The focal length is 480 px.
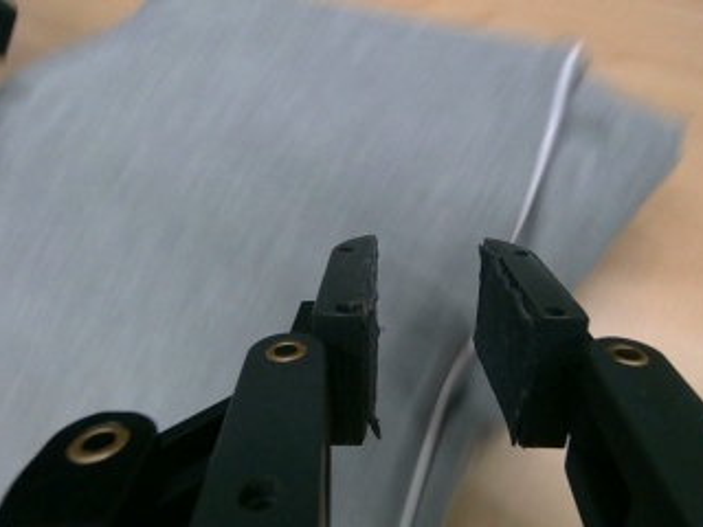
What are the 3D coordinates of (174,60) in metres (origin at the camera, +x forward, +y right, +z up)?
(0.223, -0.080, 0.093)

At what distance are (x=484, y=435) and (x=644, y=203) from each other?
0.338 feet

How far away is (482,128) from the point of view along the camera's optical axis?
179 mm

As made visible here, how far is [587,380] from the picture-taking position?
0.212ft

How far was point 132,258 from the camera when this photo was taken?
17.6 cm

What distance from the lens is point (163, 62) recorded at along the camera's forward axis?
0.223m

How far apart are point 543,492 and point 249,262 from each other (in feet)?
0.377

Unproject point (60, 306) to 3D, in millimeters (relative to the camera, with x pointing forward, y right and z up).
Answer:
(171, -99, -15)

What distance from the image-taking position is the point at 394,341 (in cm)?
14.7

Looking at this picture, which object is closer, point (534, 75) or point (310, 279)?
point (310, 279)

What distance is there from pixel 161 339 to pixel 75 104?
12.1 cm

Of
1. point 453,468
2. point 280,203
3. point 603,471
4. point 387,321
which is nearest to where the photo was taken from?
point 603,471

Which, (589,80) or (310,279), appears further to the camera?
(589,80)

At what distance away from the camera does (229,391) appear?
0.147m

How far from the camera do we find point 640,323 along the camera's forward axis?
14.5cm

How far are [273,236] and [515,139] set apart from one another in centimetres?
9.6

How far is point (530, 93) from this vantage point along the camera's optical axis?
18.5 cm

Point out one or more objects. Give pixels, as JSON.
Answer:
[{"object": "thin white cord", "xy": [539, 165]}]
